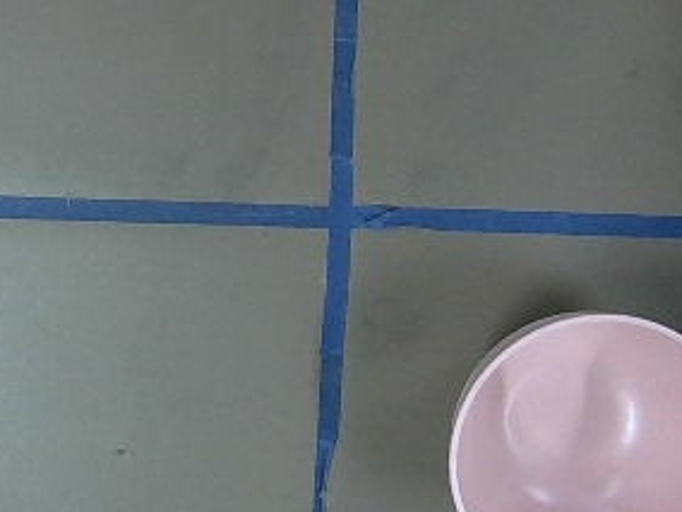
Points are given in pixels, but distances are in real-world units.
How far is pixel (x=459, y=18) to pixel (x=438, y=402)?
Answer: About 6.6 in.
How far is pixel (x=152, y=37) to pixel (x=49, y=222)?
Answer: About 3.6 in.
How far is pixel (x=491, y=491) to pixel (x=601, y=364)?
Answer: About 2.9 in.
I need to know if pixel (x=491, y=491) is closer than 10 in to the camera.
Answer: No.
